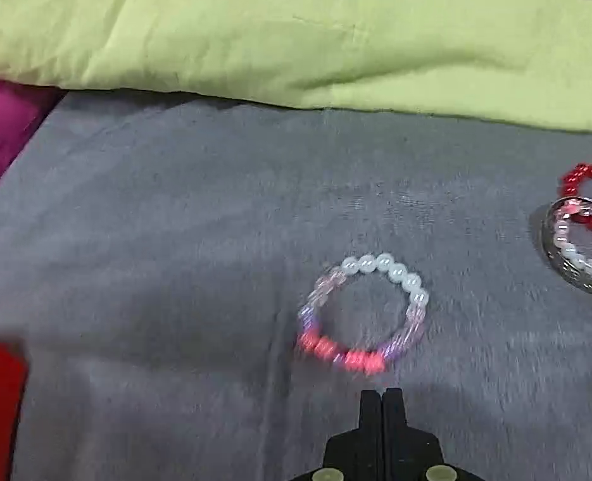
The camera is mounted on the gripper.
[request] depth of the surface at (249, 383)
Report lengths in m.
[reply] 0.137 m
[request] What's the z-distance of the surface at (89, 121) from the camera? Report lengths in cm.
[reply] 32.3 cm
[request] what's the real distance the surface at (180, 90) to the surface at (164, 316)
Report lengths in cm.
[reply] 20.0 cm
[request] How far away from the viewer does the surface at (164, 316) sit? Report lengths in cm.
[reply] 16.5 cm
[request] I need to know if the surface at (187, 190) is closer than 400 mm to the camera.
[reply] Yep
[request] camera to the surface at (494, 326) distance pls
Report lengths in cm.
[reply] 13.7 cm
